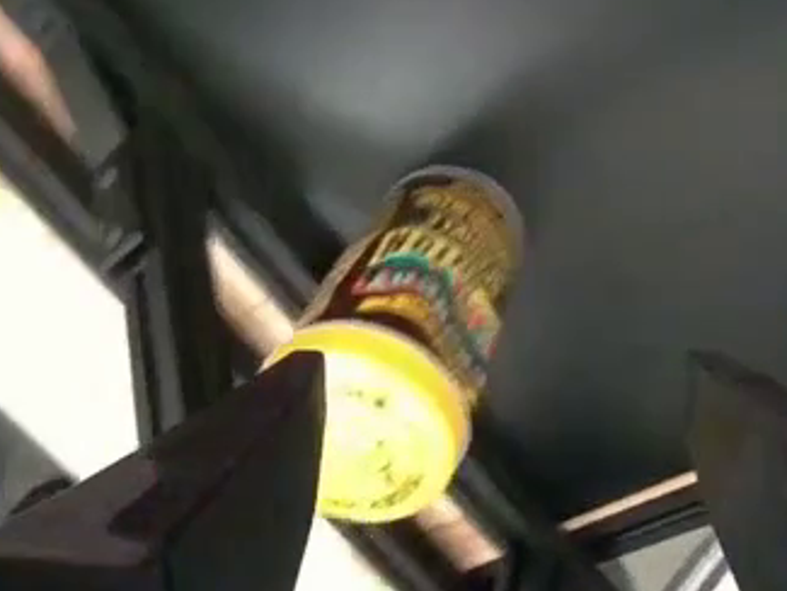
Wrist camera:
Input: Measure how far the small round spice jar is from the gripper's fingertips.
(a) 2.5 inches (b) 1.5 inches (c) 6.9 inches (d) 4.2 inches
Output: (a)
